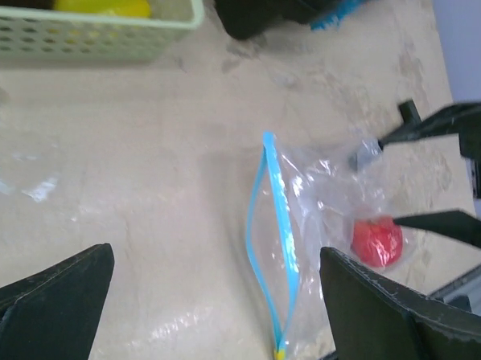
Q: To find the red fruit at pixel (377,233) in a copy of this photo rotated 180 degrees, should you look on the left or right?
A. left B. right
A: A. left
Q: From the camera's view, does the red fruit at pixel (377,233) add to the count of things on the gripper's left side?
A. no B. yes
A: A. no
